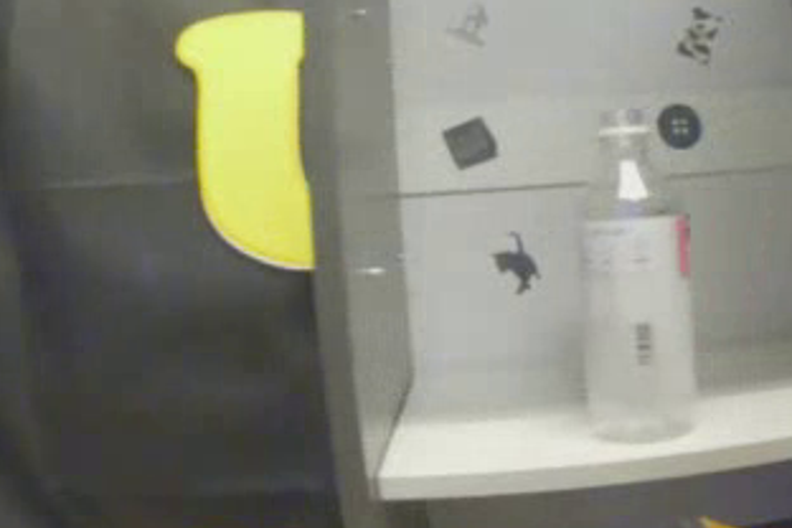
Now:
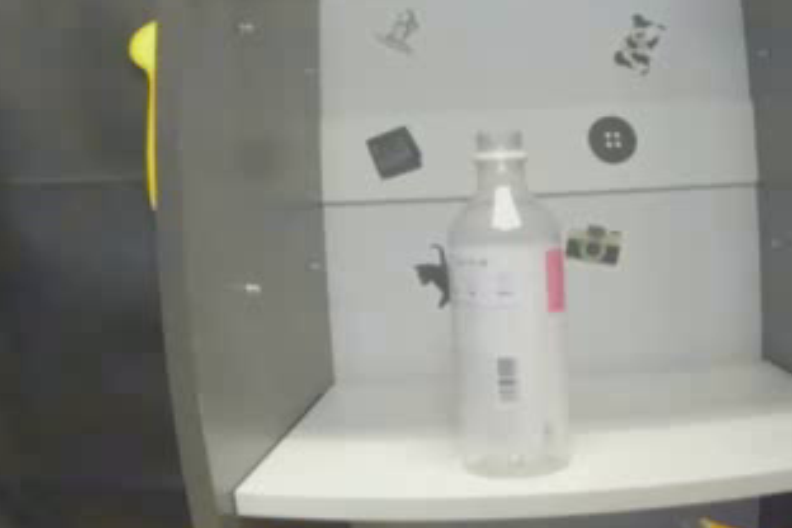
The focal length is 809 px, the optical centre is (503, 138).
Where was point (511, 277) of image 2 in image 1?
[647, 245]
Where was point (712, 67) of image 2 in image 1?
[768, 56]
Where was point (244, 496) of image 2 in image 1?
[385, 478]
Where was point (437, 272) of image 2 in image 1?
[516, 260]
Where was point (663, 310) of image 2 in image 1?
[733, 287]
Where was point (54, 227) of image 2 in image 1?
[100, 230]
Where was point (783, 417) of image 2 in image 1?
out of view
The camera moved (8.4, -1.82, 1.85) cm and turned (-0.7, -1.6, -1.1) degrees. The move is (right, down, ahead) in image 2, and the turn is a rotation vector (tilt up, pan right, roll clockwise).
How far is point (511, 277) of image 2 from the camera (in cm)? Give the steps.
Same point in image 1: (647, 245)
Lens distortion: too large to triangulate
Depth ≈ 42.4 cm
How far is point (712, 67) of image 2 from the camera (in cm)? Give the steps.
Same point in image 1: (768, 56)
Lens distortion: too large to triangulate
Depth ≈ 70.1 cm
